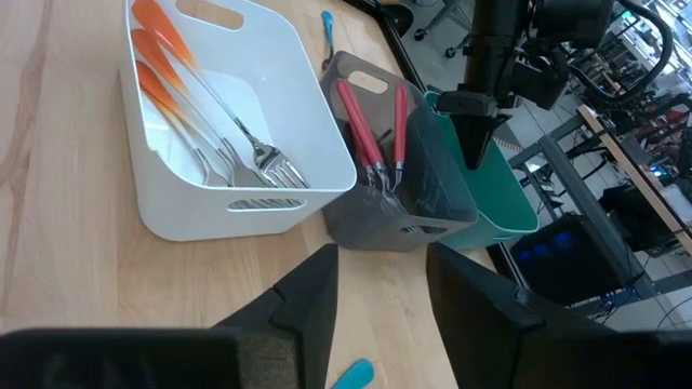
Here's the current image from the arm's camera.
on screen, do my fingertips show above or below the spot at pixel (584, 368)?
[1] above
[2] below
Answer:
1
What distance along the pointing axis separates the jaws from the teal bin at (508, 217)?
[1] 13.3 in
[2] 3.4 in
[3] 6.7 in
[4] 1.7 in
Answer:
1
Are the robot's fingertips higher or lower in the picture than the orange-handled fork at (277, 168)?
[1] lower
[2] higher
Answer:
1
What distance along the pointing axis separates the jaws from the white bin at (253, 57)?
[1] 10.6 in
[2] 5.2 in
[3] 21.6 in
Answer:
1
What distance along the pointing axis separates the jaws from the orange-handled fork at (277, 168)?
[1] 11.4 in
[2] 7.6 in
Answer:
2
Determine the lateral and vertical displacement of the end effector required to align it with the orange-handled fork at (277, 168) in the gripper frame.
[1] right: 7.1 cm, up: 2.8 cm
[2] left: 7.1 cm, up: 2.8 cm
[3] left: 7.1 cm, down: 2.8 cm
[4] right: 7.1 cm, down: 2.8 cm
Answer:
3
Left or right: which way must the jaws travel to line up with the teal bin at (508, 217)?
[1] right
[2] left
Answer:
1
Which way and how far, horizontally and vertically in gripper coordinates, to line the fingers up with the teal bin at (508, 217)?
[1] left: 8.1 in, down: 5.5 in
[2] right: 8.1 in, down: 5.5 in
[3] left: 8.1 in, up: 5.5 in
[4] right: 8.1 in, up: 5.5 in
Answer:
2
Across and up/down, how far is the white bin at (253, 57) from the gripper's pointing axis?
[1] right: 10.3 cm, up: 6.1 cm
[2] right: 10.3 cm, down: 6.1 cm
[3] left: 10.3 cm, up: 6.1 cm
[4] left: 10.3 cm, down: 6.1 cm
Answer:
3
